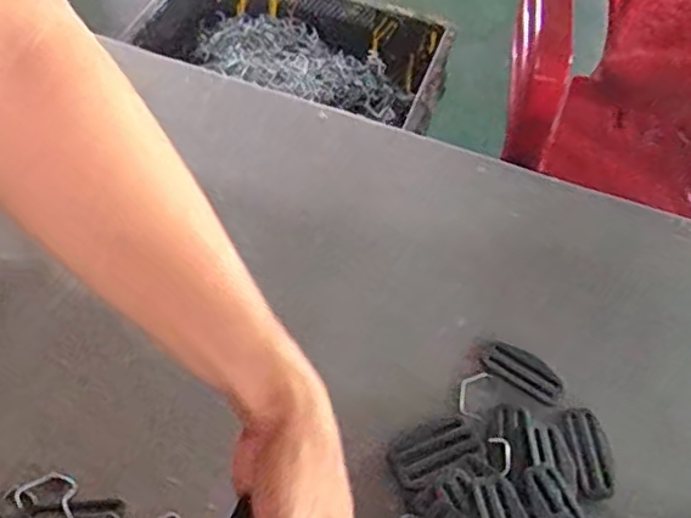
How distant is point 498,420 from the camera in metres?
0.481

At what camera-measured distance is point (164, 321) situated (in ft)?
1.068

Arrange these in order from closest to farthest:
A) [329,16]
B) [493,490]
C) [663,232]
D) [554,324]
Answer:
[493,490] < [554,324] < [663,232] < [329,16]

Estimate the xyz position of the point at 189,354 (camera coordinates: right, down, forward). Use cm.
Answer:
(-7.3, 4.5, 33.2)

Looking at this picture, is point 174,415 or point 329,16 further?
point 329,16

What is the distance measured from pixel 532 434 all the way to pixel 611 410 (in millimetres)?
63

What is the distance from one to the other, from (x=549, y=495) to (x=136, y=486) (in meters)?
0.256

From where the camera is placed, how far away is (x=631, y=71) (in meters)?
1.033

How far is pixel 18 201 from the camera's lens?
1.010 feet

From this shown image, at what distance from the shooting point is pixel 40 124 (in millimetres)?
295

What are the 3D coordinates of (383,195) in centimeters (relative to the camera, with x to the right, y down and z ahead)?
(3.2, -5.4, 60.0)

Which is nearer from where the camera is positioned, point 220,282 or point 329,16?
point 220,282

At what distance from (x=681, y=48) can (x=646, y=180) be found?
218 millimetres

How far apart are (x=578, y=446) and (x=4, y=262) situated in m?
0.428

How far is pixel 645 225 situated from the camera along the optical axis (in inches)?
22.99

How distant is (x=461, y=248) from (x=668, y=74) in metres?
0.636

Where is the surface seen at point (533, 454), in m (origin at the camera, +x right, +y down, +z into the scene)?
(0.123, 0.127, 0.464)

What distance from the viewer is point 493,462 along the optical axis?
17.96 inches

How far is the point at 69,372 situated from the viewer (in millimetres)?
480

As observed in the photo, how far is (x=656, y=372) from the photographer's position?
20.17 inches

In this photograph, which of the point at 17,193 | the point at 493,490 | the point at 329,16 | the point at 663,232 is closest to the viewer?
the point at 17,193

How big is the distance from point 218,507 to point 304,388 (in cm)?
14.8

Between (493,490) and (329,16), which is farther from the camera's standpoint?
(329,16)
